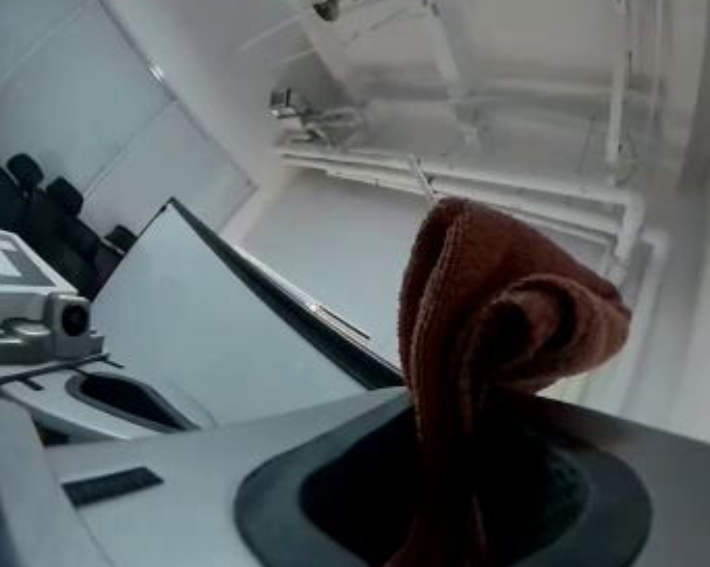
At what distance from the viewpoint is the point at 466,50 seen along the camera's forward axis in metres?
1.710

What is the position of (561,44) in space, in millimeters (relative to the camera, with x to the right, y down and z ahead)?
(1120, -1386, 1203)

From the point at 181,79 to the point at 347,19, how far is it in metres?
1.627

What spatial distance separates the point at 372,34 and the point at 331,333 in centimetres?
285.6

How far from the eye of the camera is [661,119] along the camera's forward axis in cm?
92.6

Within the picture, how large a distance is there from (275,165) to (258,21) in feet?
4.967

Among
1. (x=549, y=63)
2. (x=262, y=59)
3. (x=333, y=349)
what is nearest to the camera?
(x=333, y=349)

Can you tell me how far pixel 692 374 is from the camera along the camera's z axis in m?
0.722

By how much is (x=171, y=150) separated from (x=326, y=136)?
1.501 m

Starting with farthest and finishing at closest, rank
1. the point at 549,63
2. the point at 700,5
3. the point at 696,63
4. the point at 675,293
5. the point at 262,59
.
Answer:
the point at 262,59 → the point at 549,63 → the point at 675,293 → the point at 696,63 → the point at 700,5

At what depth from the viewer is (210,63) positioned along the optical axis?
2.582 meters

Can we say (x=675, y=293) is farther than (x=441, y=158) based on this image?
No

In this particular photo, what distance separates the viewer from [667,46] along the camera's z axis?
0.650 metres

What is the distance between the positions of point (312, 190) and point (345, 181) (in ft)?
1.376

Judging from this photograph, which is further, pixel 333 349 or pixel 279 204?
pixel 279 204

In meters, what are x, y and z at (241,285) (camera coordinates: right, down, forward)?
(-0.125, 0.004, 0.356)

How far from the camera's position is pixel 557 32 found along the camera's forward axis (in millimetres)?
1158

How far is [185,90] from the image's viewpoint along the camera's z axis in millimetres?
2589

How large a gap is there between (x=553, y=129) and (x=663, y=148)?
859 millimetres

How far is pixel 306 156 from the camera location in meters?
2.987

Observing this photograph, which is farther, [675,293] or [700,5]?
[675,293]

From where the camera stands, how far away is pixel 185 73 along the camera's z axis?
2.513 meters

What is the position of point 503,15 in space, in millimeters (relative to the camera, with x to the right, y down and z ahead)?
(797, -1618, 1310)
